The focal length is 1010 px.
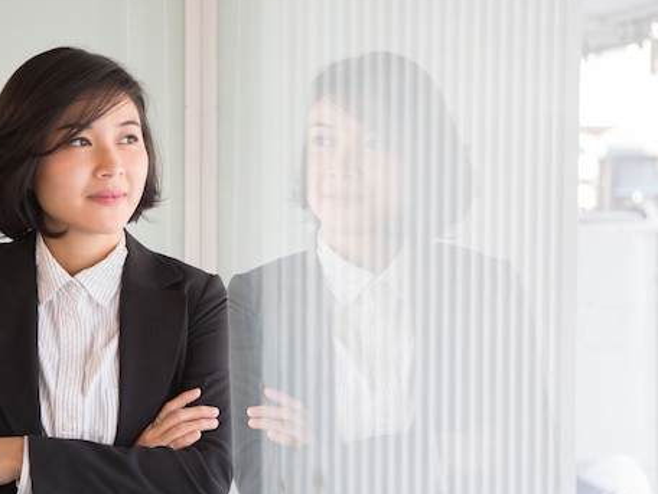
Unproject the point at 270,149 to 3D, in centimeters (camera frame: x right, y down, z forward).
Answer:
(-14, -23, 239)

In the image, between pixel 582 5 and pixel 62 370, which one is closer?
pixel 62 370

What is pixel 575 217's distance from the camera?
1929 mm

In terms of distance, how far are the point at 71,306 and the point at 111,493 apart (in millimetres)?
294

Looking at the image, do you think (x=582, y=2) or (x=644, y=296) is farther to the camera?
(x=644, y=296)

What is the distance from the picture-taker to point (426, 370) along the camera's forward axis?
2.04 m

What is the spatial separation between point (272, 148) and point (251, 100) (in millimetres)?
133

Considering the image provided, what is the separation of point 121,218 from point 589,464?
2116mm

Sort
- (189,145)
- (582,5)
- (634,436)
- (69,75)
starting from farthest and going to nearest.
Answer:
(634,436) → (189,145) → (582,5) → (69,75)

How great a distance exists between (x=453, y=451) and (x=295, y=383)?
434mm

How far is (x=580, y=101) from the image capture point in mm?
1921

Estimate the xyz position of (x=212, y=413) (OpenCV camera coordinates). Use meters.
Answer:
(-0.18, 0.25, 1.54)

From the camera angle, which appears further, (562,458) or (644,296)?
(644,296)

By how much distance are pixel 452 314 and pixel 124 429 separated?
30.3 inches

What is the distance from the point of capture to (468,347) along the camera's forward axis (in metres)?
2.00

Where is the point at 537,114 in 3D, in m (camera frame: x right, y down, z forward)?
(0.40, -0.25, 1.93)

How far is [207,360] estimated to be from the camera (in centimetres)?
157

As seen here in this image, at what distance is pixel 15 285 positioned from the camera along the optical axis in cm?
154

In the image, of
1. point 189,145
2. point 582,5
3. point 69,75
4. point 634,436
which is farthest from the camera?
point 634,436

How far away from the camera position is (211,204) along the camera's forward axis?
102 inches

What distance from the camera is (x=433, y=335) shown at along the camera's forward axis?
2.04 m

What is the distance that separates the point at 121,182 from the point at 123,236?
0.54 feet

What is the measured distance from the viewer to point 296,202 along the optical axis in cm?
233
